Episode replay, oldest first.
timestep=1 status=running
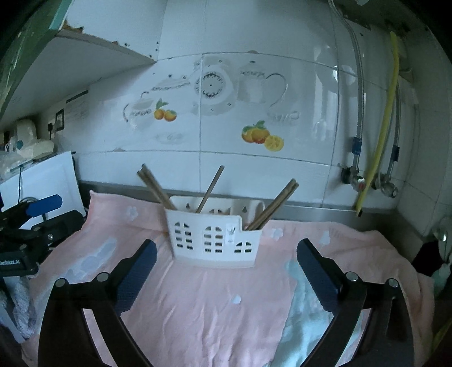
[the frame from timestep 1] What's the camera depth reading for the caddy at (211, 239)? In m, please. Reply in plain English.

The caddy at (211, 239) has a depth from the camera of 0.33 m.

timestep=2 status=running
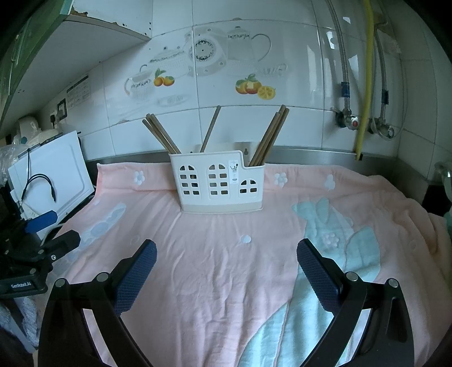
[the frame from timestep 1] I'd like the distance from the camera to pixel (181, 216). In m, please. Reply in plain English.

The camera sees pixel (181, 216) at a depth of 0.32 m.

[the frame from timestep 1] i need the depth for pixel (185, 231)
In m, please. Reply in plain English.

The distance between the lens and pixel (185, 231) is 0.34 m.

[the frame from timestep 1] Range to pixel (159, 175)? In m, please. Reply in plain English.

The distance from the camera to pixel (159, 175) comes out to 0.46 m.

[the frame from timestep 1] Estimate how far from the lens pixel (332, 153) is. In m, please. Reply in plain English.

From where the picture was taken, pixel (332, 153) is about 0.36 m away.

